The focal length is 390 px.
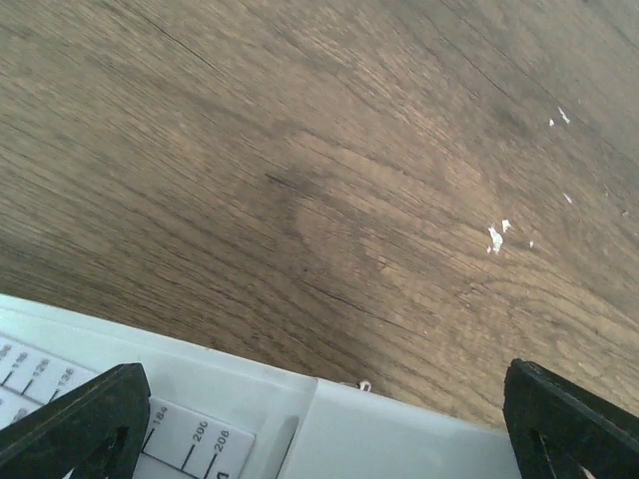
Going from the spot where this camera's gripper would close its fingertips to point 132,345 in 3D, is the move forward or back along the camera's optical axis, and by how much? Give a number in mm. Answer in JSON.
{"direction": "forward", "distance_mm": 19}

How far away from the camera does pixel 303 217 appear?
19.8 cm

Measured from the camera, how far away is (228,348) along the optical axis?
0.171 meters

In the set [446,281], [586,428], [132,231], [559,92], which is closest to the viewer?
[586,428]

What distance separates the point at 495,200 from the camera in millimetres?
258

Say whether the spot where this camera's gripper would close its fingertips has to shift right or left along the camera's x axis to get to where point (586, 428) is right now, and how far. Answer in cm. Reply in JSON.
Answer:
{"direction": "right", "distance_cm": 4.4}

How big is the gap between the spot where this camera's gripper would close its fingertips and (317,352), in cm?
9.4

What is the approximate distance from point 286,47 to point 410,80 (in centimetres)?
8.3

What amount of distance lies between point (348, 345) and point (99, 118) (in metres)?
0.155

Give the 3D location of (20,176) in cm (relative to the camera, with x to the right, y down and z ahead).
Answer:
(-12.0, -2.6, 15.2)

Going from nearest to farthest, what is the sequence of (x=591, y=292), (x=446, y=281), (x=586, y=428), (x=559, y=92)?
(x=586, y=428) < (x=446, y=281) < (x=591, y=292) < (x=559, y=92)

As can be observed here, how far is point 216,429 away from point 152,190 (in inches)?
4.38

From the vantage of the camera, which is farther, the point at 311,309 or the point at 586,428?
the point at 311,309

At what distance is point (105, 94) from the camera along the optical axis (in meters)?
0.171

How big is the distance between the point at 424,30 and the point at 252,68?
13.2 centimetres

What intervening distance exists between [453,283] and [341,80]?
0.135 meters

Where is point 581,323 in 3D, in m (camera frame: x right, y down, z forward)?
(0.179, 0.056, 0.268)

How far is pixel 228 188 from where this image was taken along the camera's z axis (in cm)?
18.6

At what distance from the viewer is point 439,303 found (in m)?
0.222

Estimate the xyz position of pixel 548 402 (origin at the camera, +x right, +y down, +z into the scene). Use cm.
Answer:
(4.4, 3.1, 7.6)

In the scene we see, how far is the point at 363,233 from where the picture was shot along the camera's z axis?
0.693ft

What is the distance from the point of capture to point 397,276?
21.4 cm

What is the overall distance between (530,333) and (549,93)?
0.192 metres

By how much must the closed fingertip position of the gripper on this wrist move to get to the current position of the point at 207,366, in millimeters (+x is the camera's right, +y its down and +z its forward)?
(-34, 1, 16)

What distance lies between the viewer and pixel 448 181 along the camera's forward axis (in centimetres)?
24.4

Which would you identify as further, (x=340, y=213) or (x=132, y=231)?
(x=340, y=213)

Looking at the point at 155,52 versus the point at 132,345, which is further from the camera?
the point at 155,52
